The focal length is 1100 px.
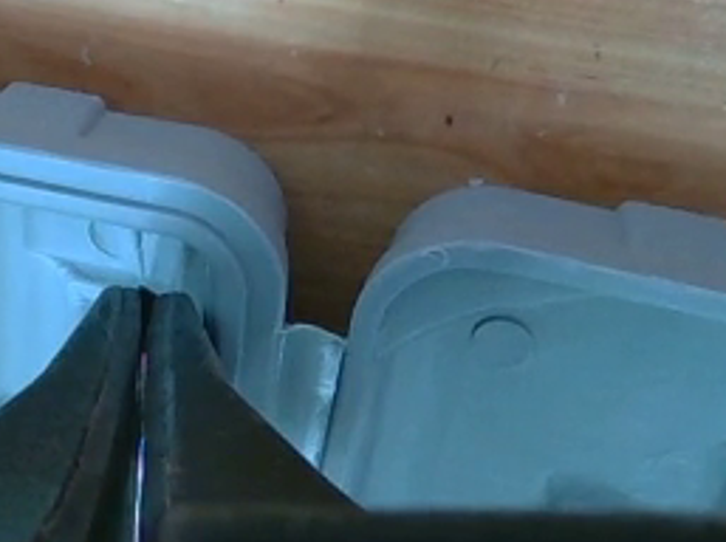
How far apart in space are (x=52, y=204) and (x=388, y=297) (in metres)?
0.043

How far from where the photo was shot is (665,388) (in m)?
0.151

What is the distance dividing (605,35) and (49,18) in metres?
0.070

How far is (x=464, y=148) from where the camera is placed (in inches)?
5.69

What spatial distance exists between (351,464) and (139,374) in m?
0.050

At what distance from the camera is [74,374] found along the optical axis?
0.109 m

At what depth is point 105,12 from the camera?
13.9 centimetres

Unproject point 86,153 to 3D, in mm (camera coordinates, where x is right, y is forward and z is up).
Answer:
(-34, 132, 14)

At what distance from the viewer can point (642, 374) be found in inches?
5.91

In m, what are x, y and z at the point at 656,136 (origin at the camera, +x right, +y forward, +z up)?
(0.036, 0.141, 0.017)

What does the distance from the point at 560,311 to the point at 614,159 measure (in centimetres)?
2.0

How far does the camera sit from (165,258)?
14.8cm

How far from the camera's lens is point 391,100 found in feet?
0.465

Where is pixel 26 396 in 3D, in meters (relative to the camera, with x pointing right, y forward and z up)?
(-0.032, 0.102, -0.012)

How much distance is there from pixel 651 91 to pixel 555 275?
25mm

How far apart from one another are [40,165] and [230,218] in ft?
0.079

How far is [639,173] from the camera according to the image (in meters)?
0.144

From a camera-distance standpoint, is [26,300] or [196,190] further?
[26,300]

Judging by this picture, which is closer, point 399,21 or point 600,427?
point 399,21

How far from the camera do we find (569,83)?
137mm
